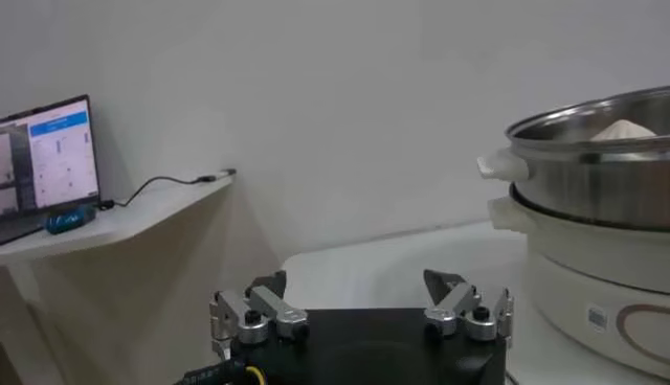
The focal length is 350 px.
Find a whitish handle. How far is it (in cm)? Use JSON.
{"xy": [500, 166], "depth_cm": 36.8}
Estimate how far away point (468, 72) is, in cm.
66.1
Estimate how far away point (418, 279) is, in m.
0.567
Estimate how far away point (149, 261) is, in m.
0.896
